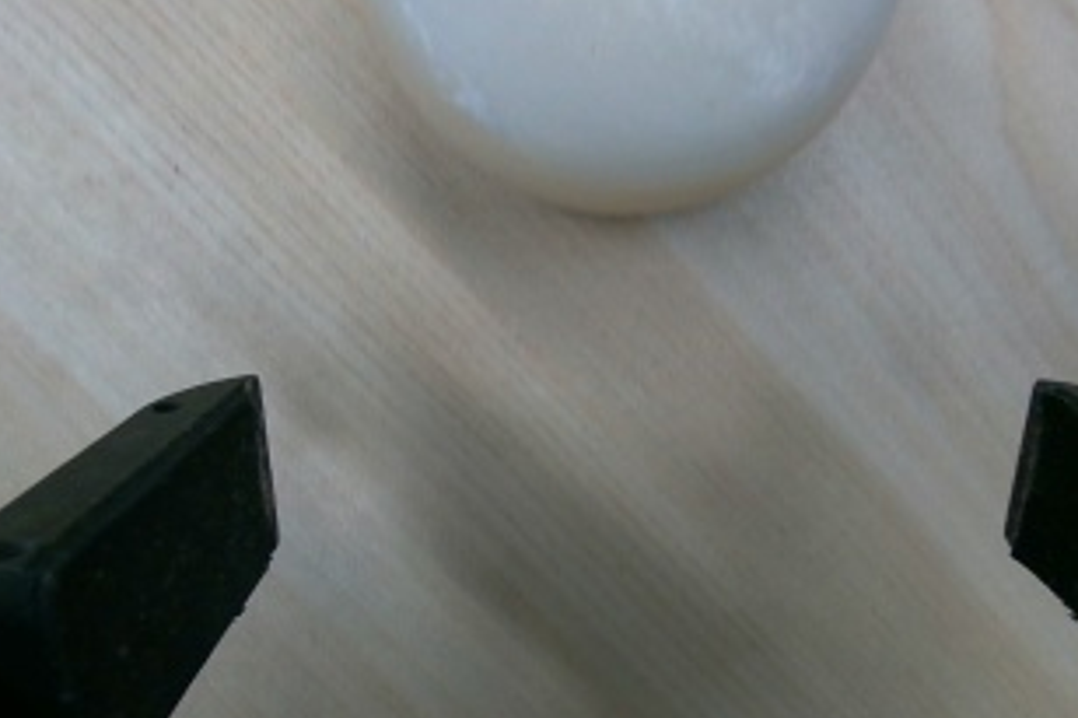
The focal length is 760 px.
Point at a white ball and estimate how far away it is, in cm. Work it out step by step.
Position in the image: (638, 40)
Edge pixels: (397, 75), (859, 75)
Apparent size = 859 - 397 = 462 px
Real size ≈ 5.4 cm
Depth = focal length · real size / apparent size = 760 · 5.4 / 462 = 8.9 cm
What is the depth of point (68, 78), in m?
0.112
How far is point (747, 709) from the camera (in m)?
0.132
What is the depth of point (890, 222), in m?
0.123
